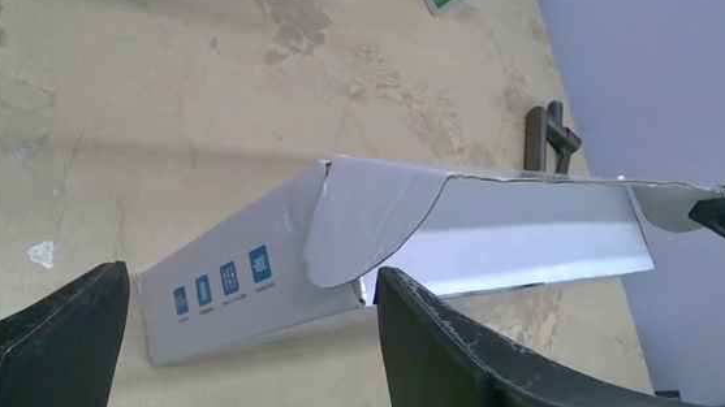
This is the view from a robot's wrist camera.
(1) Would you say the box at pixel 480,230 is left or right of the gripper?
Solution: right
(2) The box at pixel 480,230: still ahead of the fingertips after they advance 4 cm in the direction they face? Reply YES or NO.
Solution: YES
